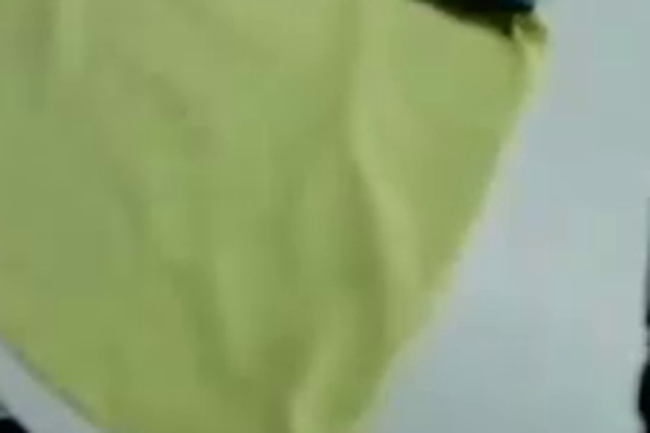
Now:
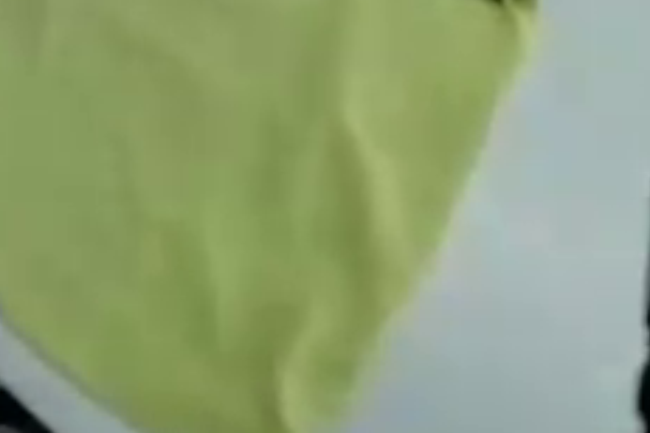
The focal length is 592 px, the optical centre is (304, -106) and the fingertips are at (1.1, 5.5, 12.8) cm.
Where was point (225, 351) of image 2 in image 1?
[235, 380]
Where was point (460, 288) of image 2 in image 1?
[470, 318]
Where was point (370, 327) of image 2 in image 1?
[380, 360]
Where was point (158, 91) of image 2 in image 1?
[168, 124]
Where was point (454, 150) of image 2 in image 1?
[464, 183]
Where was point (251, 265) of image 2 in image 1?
[261, 296]
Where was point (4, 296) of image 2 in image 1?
[9, 325]
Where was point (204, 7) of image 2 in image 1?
[213, 40]
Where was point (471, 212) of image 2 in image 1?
[481, 244]
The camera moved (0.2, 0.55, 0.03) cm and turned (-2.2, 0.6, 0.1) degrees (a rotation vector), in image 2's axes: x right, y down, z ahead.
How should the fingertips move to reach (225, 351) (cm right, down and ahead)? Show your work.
In image 1: (235, 380)
Lens distortion: too large to triangulate
Depth by eye ≈ 15.5 cm
Right of the camera ≈ -2.7 cm
Down from the camera ≈ 15.5 cm
From the fingertips = (right, down, depth) − fingertips = (-2.7, 15.5, 15.5) − (1.1, 5.5, 12.8) = (-3.8, 10.0, 2.7) cm
If I closed now, would that point be between the fingertips? no
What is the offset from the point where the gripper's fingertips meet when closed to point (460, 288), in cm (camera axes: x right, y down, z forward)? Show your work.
In image 1: (470, 318)
Lens distortion: too large to triangulate
Depth by eye ≈ 16.9 cm
Right of the camera ≈ 5.4 cm
Down from the camera ≈ 13.8 cm
From the fingertips = (right, down, depth) − fingertips = (5.4, 13.8, 16.9) − (1.1, 5.5, 12.8) = (4.3, 8.3, 4.1) cm
If I closed now, would that point be between the fingertips? no
